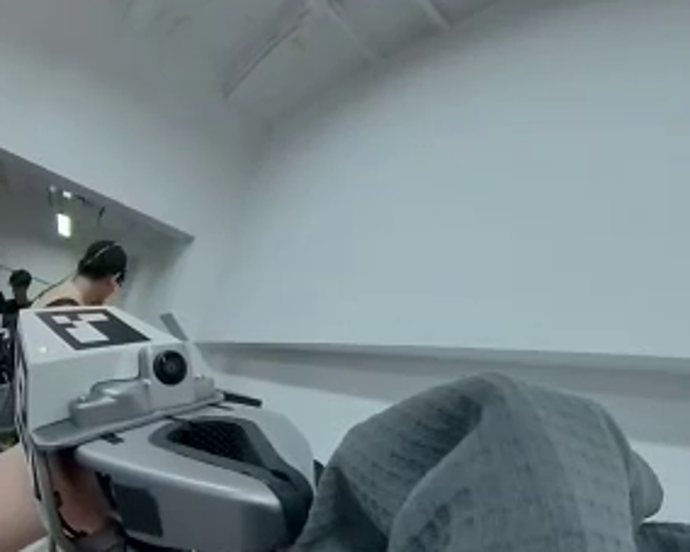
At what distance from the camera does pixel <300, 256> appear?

approximately 165.2 centimetres

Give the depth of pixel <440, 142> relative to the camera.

approximately 123.2 centimetres

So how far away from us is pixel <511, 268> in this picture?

approximately 79.2 centimetres

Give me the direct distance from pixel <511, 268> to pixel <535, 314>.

approximately 14.4 centimetres

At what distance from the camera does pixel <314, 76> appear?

approximately 234.5 centimetres

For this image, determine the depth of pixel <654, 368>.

approximately 51.4 centimetres

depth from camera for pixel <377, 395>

approximately 117.8 centimetres

